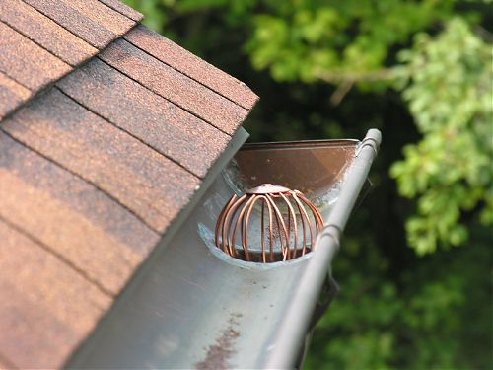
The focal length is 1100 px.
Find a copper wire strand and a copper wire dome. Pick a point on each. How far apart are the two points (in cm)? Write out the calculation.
Copper wire strand: pixel (283, 228), depth ≈ 91.7 cm
Copper wire dome: pixel (268, 225), depth ≈ 96.4 cm
Difference in the image plane ≈ 1.1 cm
Depth difference = 96.4 - 91.7 = 4.7 cm
Distance = sqrt(difference in the image plane^2 + depth difference^2) = sqrt(1.1^2 + 4.7^2) = 4.8 cm
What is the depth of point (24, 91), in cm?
80.6
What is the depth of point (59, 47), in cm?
86.8
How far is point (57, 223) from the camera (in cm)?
73.9
